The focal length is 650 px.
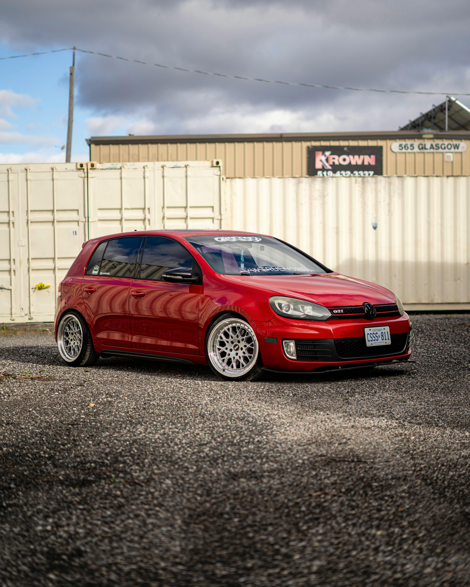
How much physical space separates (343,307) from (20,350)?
16.3 ft

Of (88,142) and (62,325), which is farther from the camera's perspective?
(88,142)

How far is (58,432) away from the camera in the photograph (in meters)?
4.08

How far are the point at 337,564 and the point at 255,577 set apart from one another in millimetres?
297

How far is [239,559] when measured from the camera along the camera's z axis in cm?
230

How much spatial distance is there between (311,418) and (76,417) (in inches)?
63.0

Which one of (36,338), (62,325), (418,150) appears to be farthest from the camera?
(418,150)

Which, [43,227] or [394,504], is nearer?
[394,504]

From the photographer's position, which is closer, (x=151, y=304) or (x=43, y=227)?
(x=151, y=304)

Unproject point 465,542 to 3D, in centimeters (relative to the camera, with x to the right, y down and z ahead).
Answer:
(85, 92, 242)

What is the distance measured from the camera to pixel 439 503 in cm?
278

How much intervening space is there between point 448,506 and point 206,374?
3.91 meters

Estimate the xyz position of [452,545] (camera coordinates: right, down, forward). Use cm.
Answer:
(80, 92, 239)

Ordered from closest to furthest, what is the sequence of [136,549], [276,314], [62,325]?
1. [136,549]
2. [276,314]
3. [62,325]

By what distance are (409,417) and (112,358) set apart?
472 centimetres

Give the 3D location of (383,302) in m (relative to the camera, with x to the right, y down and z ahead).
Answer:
(1.39, 0.08, 6.11)

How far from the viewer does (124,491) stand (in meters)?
2.97

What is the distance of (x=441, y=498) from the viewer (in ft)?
9.33

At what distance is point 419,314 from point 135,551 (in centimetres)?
1112

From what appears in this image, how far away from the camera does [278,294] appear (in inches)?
227

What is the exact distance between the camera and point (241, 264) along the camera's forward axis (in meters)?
6.52

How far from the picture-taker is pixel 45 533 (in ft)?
8.30

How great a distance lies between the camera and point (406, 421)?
425 cm
